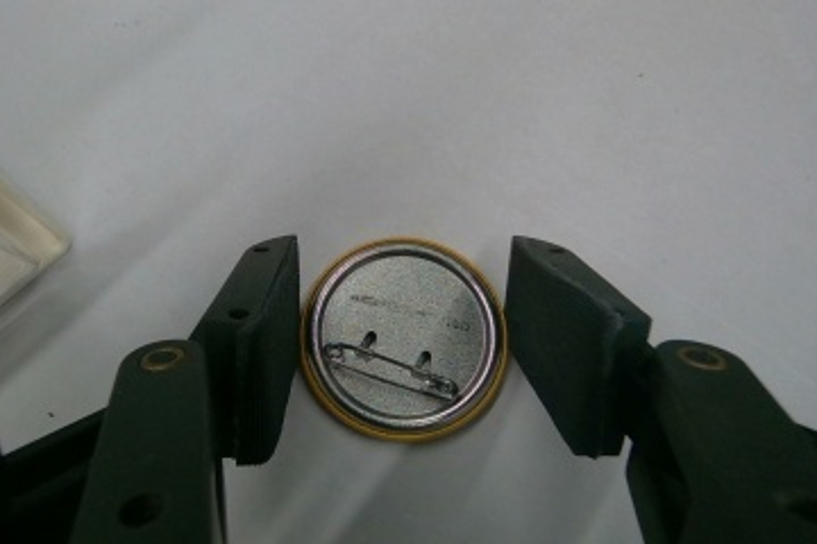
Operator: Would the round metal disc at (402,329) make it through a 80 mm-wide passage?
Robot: yes
